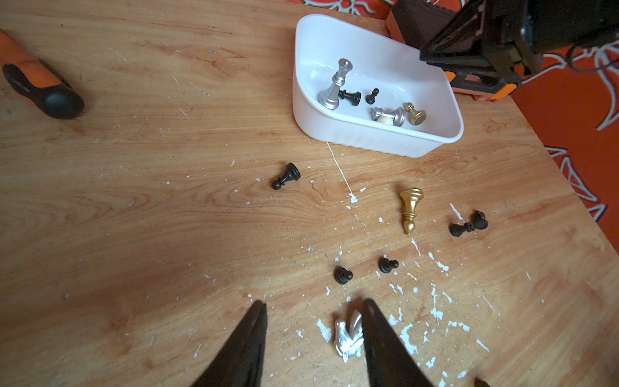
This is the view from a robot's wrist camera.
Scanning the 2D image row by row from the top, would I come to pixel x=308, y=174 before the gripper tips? Yes.
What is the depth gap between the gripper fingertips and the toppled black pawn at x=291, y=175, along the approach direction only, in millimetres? 162 millimetres.
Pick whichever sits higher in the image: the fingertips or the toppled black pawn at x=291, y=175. The toppled black pawn at x=291, y=175.
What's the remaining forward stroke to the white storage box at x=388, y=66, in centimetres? 33.8 centimetres.
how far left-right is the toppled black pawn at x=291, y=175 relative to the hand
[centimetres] Left 2.4 centimetres.
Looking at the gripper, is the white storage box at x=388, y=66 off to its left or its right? Right.
